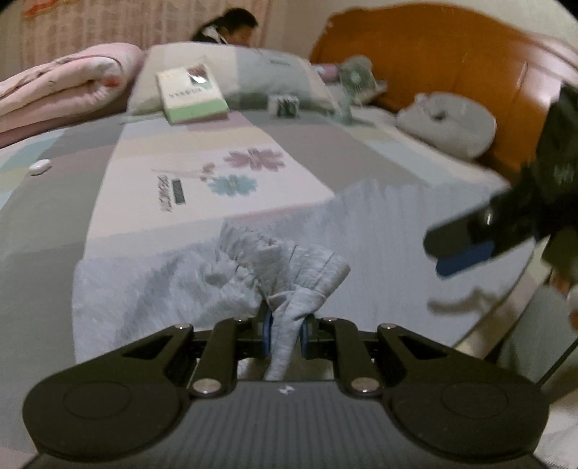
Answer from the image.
Input: does point column 123, row 352 sit further than 0.04 metres away from the lens
A. No
B. Yes
Output: B.
Input: What depth does the camera see point column 229, row 113 at?
A. 1.059 metres
B. 1.550 metres
C. 2.269 metres
D. 0.723 metres
Output: D.
Input: Let me know the depth of point column 359, row 134.
A. 0.692 metres
B. 0.339 metres
Output: A.
Input: If I'm looking through this camera, how far away is point column 400, row 191?
A. 0.062 metres
B. 0.218 metres
C. 0.116 metres
D. 0.407 metres
Output: D.
Input: How much more remote from the camera is point column 290, row 26 than point column 226, row 84?
A. 1.206 metres
B. 0.586 metres
C. 2.480 metres
D. 0.285 metres
Output: A.
Input: What distance separates point column 154, row 128 from the camera?
A. 0.576 metres
B. 0.309 metres
Output: A.
Input: How far apart, point to point, are point column 400, row 191 and point column 154, row 128?
A. 1.220 metres
B. 0.582 metres
Output: B.
